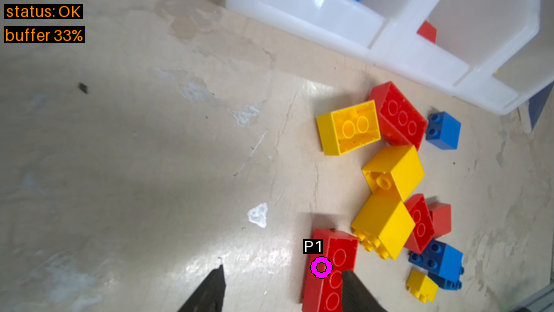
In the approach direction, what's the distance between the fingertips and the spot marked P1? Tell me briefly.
4.6 centimetres forward.
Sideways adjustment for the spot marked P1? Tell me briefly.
My estimate is 3.0 centimetres right.
